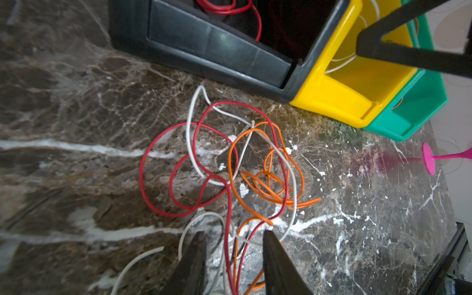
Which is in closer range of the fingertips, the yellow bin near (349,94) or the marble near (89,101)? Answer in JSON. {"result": "marble"}
